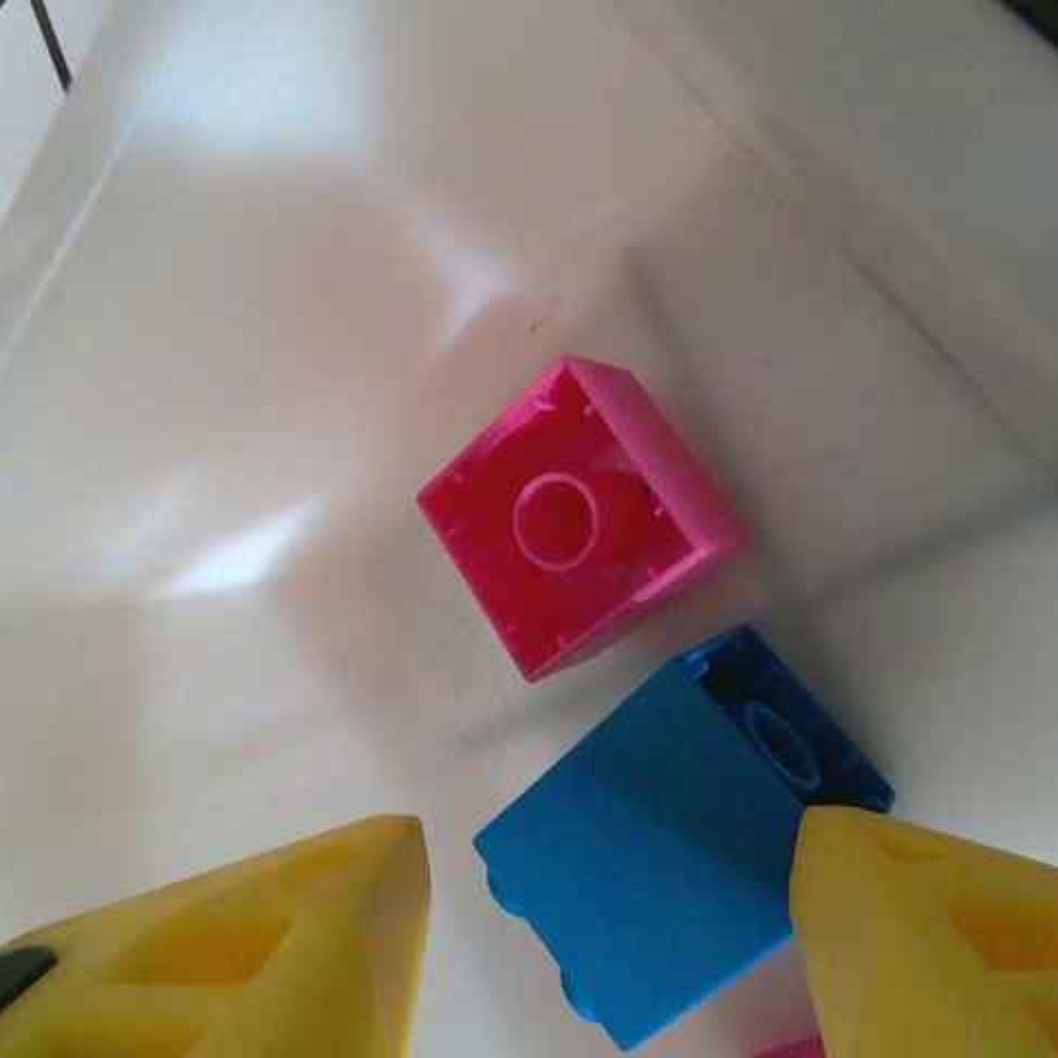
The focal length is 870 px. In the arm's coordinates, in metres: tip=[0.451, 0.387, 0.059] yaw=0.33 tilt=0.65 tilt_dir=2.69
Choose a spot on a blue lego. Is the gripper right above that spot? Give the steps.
Blue lego: at (642, 858)
Going straight down, the gripper lands at: (651, 830)
Gap right in the picture ≈ -0.001 m
Gap up in the picture ≈ -0.004 m
Picture right, in the arm's axes = (cos(yaw), sin(yaw)) = (cos(0.33), sin(0.33)) = (0.946, 0.324)
Picture up, in the arm's axes = (-sin(yaw), cos(yaw)) = (-0.324, 0.946)
Move = gap right · picture right + gap up · picture up = -0.001 · (0.946, 0.324) + (-0.004) · (-0.324, 0.946) = (0.000, -0.004) m
Target = tip + move = (0.451, 0.387) + (0.000, -0.004) = (0.451, 0.383) m
Length of the move = √(0.000² + (-0.004)²) = 0.004 m
Lined up (within 0.02 m)? 0.004 < 0.02, so yes
